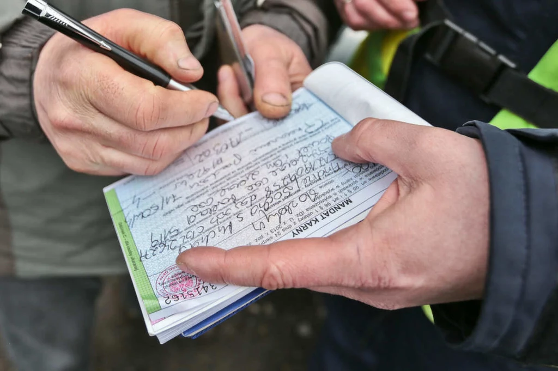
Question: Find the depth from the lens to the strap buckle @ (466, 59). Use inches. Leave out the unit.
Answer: 10

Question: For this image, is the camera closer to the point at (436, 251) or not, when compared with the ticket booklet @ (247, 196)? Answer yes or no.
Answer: Yes

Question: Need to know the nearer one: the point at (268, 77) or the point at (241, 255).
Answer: point at (241, 255)

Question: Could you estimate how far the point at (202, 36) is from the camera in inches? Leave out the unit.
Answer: 11

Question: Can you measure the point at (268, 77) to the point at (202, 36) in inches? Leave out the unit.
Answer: 2

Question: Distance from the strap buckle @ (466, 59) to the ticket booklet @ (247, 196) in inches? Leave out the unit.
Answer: 6

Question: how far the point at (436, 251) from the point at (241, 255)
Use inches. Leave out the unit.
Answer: 3

